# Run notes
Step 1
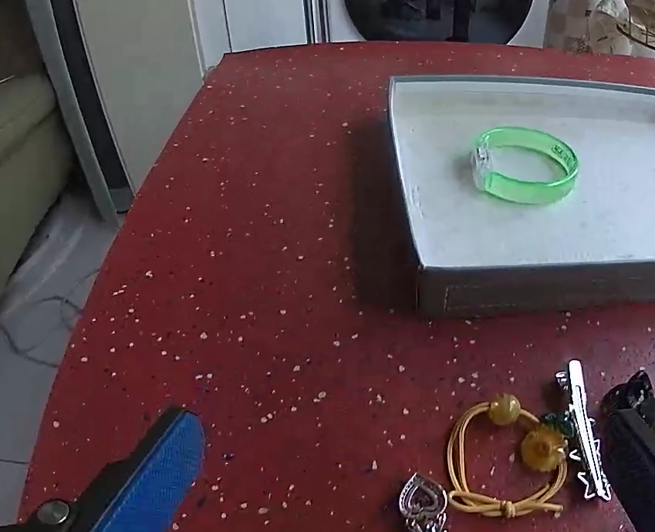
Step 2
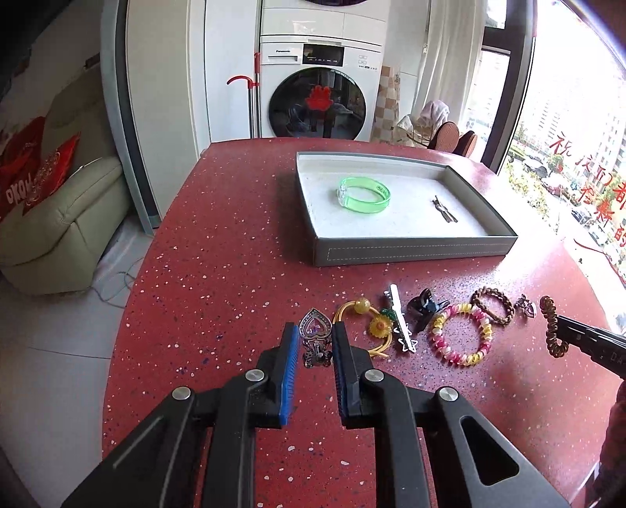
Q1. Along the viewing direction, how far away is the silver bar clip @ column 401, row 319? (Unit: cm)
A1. 19.2

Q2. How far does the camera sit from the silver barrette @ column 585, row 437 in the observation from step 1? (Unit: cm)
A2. 16.4

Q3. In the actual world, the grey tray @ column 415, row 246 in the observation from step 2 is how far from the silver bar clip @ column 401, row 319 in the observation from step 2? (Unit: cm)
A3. 8.0

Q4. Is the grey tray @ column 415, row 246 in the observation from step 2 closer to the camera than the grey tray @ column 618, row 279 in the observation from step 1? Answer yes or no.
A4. no

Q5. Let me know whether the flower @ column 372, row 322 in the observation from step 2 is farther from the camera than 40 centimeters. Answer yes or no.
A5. no

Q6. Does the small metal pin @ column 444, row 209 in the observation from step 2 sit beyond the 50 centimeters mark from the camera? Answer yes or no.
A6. no

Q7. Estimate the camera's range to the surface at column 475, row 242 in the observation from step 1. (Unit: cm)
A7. 25.8

